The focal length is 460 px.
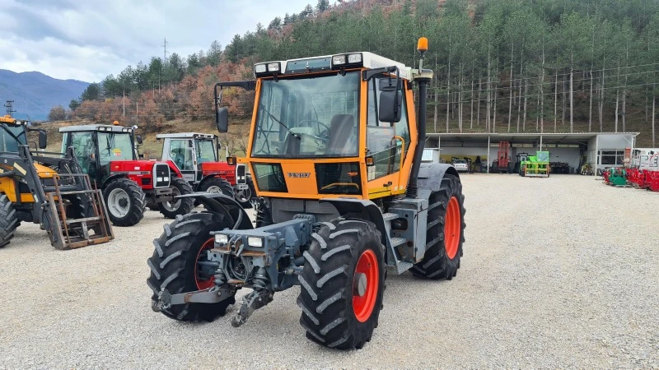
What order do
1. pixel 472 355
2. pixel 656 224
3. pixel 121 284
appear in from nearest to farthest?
pixel 472 355, pixel 121 284, pixel 656 224

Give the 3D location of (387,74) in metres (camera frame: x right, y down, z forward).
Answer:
(0.63, -1.20, 4.93)

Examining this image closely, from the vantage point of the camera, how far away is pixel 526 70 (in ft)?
154

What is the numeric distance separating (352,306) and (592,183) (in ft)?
90.7

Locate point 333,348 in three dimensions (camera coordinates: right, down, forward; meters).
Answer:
(0.03, 1.38, 3.84)

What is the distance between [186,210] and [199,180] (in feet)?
8.20

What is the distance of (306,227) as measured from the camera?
4.61 metres

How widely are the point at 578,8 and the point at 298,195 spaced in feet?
224

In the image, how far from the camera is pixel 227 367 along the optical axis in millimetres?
3619

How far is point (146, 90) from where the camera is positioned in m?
67.1

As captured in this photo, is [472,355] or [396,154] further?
[396,154]

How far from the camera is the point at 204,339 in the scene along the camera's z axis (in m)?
4.19

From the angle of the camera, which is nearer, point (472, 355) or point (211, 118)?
point (472, 355)

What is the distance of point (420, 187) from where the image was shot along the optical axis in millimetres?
6117

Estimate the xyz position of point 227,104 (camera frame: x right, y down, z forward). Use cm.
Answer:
(-1042, -831, 4666)

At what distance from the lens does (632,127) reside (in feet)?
154

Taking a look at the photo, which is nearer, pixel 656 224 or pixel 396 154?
pixel 396 154

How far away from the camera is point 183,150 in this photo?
581 inches

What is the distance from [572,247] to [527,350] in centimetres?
537

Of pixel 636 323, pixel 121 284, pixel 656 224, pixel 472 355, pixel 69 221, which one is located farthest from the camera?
pixel 656 224

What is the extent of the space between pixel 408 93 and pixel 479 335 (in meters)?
3.10

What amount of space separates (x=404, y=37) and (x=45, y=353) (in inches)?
1836

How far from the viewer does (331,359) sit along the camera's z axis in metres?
3.75
